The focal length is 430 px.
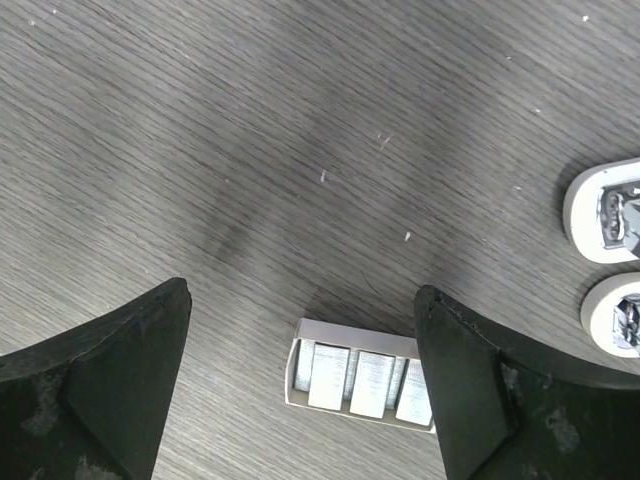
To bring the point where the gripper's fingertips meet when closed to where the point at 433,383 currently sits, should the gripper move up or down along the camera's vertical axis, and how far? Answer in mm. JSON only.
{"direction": "down", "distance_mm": 24}

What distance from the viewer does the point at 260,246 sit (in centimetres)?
15.5

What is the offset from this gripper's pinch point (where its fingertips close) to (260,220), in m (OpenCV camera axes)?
(-0.014, -0.024, 0.002)

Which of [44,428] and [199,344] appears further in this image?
[199,344]

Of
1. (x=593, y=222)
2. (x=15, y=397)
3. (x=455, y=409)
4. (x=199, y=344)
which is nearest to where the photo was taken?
(x=15, y=397)

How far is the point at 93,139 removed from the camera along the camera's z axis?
149 millimetres

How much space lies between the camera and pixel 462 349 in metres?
0.102

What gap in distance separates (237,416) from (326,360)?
0.194 feet

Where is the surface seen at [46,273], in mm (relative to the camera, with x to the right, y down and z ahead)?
(-110, 14, 170)

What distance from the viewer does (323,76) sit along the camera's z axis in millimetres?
133

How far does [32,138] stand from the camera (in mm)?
152

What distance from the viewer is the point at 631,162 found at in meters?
0.124

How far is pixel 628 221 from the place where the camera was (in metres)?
0.126

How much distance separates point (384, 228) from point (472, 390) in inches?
2.53

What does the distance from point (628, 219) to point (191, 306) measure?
14.0 cm

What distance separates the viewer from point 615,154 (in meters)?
0.130

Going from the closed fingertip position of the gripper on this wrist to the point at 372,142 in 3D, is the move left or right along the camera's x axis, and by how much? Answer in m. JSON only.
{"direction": "right", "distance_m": 0.024}

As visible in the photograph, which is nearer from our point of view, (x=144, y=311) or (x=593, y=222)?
(x=144, y=311)

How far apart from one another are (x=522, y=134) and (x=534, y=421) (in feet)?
0.298

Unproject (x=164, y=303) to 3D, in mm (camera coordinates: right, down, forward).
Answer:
(-44, 18, 120)

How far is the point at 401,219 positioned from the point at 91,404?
0.103 m

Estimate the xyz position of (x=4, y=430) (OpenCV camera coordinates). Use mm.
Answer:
(-44, 26, 58)

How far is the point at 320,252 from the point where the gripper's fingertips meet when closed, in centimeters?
1.5

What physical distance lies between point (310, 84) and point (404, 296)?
7.8 centimetres

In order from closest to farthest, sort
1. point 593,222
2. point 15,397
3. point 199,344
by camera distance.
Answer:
1. point 15,397
2. point 593,222
3. point 199,344

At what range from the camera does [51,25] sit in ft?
0.452

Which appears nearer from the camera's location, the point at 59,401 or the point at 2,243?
the point at 59,401
